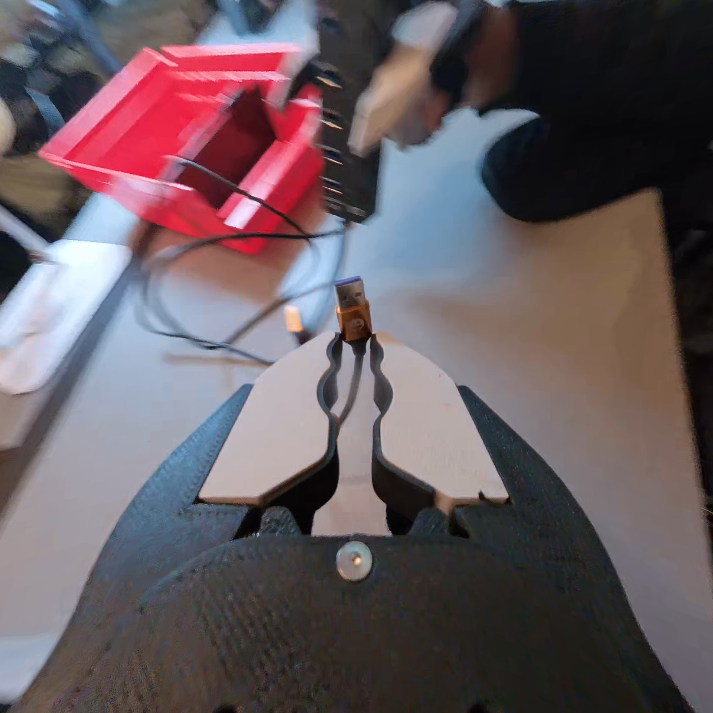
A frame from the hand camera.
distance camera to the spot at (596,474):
7.8 inches
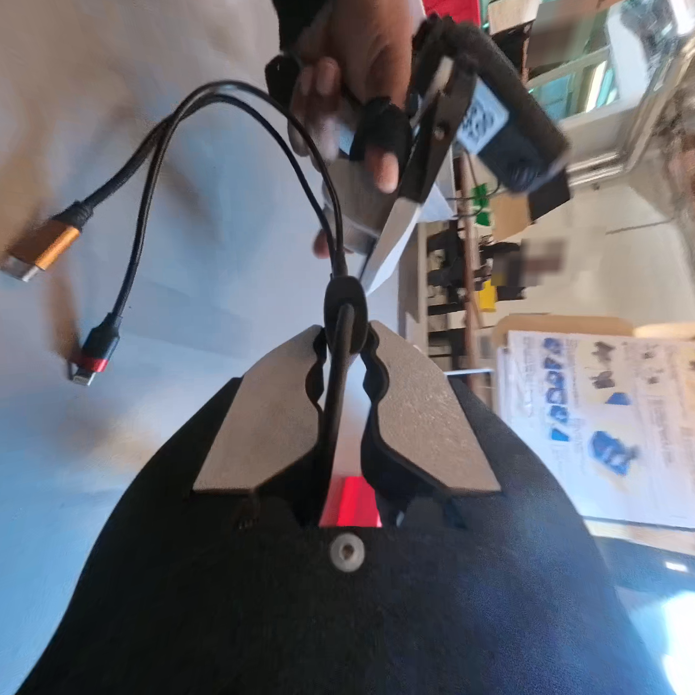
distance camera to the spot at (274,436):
2.9 inches
